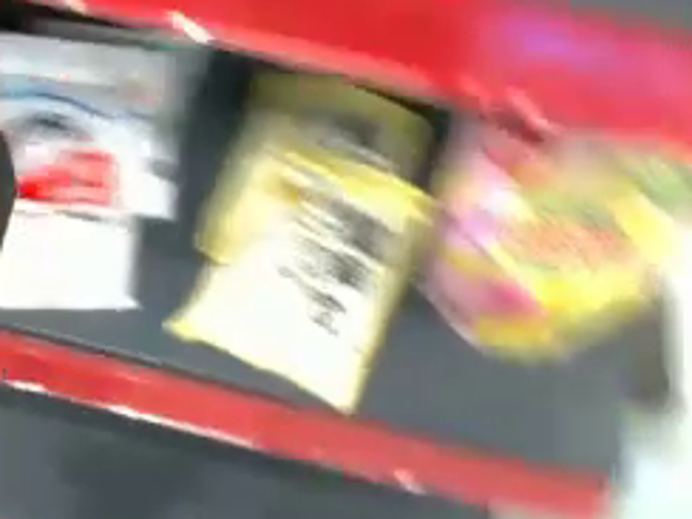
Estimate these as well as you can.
**Less than 13 inches from the camera: is that where the surface at <270, 302> is?**
no

**Distance between the surface at <506, 310> and the surface at <557, 460> please
(Unit: inches)**
about 4.6 inches

**The surface at <557, 460> is how far from the camera? (Unit: inches)**
about 27.6 inches

**Distance, the surface at <355, 268> to the surface at <55, 307>? (Unit: inches)**
about 9.0 inches

